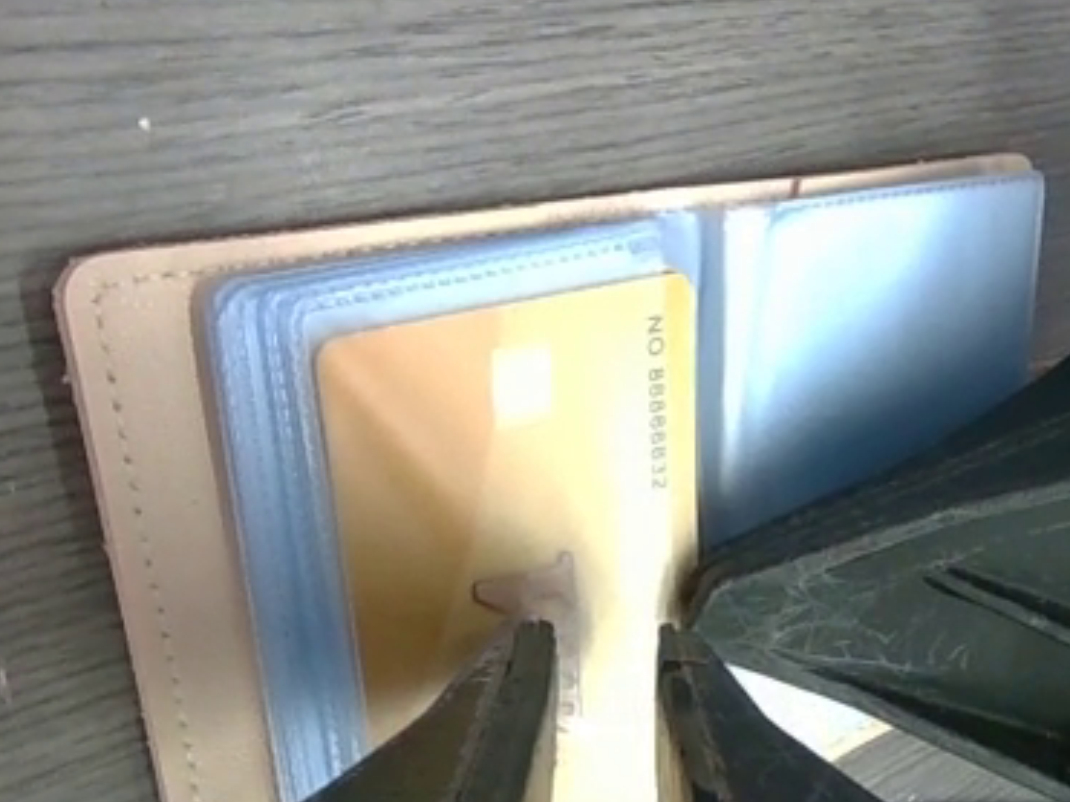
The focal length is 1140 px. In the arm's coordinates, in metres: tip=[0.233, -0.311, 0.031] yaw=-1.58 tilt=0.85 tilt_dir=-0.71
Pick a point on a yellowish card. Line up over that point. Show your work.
Yellowish card: at (509, 439)
Spot straight below the gripper: (554, 633)
Offset right in the picture: about -0.006 m
Offset up in the picture: about 0.028 m
Picture right, in the arm's axes = (cos(yaw), sin(yaw)) = (cos(-1.58), sin(-1.58)) = (-0.009, -1.000)
Picture up, in the arm's axes = (-sin(yaw), cos(yaw)) = (1.000, -0.009)
Move = offset right * picture right + offset up * picture up = -0.006 * (-0.009, -1.000) + 0.028 * (1.000, -0.009) = (0.028, 0.006) m
Target = tip + move = (0.233, -0.311) + (0.028, 0.006) = (0.261, -0.305) m
Distance to move = sqrt(0.028^2 + 0.006^2) = 0.029 m
Already lined up (within 0.02 m)? 0.029 >= 0.02, so no
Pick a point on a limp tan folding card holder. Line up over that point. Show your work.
Limp tan folding card holder: at (122, 301)
Spot straight below the gripper: (554, 633)
Offset right in the picture: about -0.050 m
Offset up in the picture: about 0.048 m
Picture right, in the arm's axes = (cos(yaw), sin(yaw)) = (cos(-1.58), sin(-1.58)) = (-0.009, -1.000)
Picture up, in the arm's axes = (-sin(yaw), cos(yaw)) = (1.000, -0.009)
Move = offset right * picture right + offset up * picture up = -0.050 * (-0.009, -1.000) + 0.048 * (1.000, -0.009) = (0.048, 0.050) m
Target = tip + move = (0.233, -0.311) + (0.048, 0.050) = (0.281, -0.261) m
Distance to move = sqrt(0.048^2 + 0.050^2) = 0.069 m
Already lined up (within 0.02 m)? 0.069 >= 0.02, so no
